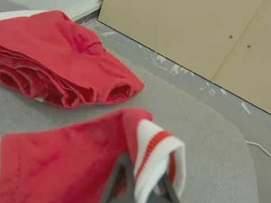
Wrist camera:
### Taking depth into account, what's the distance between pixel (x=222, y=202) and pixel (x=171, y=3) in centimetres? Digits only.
112.2

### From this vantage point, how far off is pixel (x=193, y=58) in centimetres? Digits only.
137.1

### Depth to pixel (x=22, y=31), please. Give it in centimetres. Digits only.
27.6

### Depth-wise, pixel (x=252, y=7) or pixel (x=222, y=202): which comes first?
pixel (x=222, y=202)

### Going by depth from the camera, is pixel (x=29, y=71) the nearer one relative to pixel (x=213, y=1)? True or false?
True

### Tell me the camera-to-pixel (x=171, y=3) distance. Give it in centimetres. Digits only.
128.3

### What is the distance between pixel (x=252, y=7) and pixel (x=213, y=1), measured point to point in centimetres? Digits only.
15.5

